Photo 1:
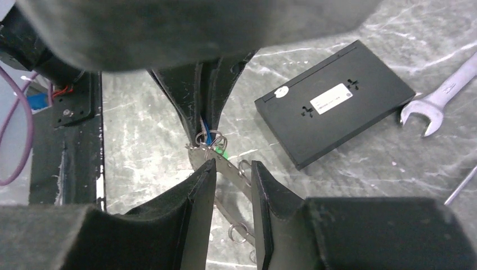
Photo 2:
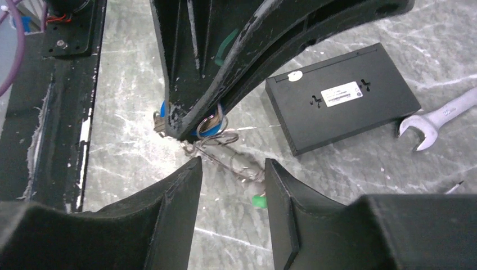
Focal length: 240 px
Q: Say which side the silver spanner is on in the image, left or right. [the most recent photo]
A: Right.
